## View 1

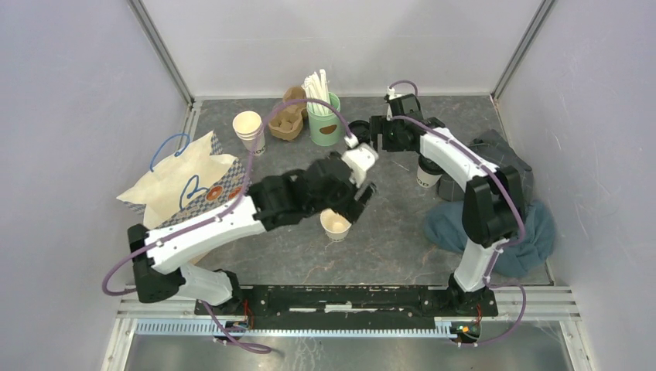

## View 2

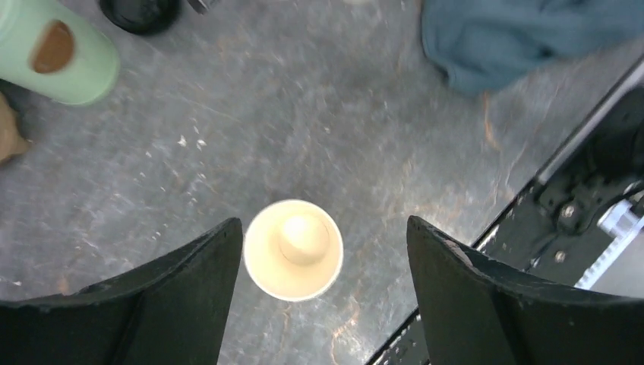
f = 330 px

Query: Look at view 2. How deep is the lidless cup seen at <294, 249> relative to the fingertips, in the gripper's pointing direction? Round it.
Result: 10 cm
